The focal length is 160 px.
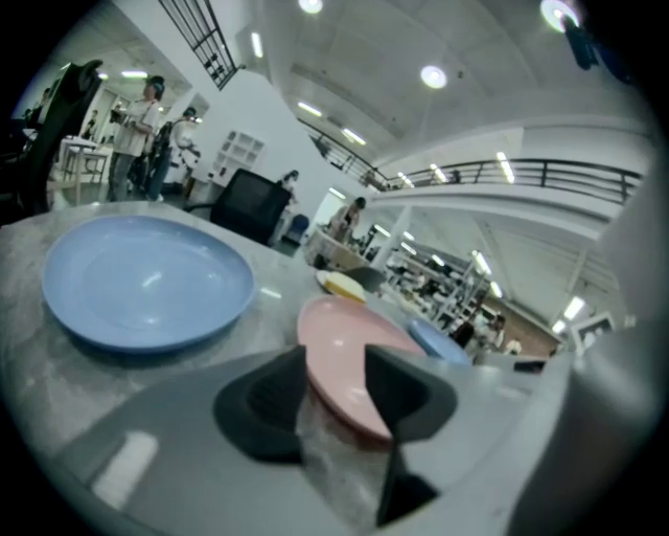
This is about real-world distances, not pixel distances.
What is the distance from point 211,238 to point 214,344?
19.3cm

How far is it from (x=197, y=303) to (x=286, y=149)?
13.568 ft

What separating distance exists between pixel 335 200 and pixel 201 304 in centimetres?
629.0

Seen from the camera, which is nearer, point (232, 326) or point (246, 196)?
point (232, 326)

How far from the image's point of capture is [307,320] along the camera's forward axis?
209 millimetres

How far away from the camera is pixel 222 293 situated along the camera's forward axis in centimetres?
17.4

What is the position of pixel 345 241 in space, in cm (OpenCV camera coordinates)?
(14.4, -41.8, 245.8)

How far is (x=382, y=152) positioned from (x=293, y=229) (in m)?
6.66

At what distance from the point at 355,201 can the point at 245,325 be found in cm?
242.5

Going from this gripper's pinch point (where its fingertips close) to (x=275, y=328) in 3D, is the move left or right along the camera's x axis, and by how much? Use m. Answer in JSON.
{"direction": "left", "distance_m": 0.085}

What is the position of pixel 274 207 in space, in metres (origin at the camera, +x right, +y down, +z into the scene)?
(-0.458, -0.444, 1.079)

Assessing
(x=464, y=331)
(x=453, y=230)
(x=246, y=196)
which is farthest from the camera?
(x=453, y=230)

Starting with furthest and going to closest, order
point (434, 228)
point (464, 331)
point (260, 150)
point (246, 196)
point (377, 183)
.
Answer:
point (377, 183), point (434, 228), point (260, 150), point (464, 331), point (246, 196)

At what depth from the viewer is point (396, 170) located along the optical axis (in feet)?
20.36

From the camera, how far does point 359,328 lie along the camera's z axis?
0.916 ft

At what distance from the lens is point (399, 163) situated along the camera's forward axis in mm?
5672

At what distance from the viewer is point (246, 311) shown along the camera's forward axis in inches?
7.16

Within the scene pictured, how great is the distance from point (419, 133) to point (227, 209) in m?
6.75

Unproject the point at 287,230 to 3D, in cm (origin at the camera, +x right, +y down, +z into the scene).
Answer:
(-116.3, -88.8, 363.7)

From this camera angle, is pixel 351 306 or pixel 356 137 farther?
pixel 356 137

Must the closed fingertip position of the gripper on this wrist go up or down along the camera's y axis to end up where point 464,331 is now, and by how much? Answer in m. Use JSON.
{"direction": "down", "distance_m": 0.817}

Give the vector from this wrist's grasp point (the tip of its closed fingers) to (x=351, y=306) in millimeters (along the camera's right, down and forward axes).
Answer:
(22, 22, 193)

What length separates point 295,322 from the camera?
8.49 inches

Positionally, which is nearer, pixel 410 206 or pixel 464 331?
pixel 464 331

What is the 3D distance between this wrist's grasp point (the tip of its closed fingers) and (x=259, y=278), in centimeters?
22.3

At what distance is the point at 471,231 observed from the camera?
2.89m

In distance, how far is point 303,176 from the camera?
343.5 centimetres
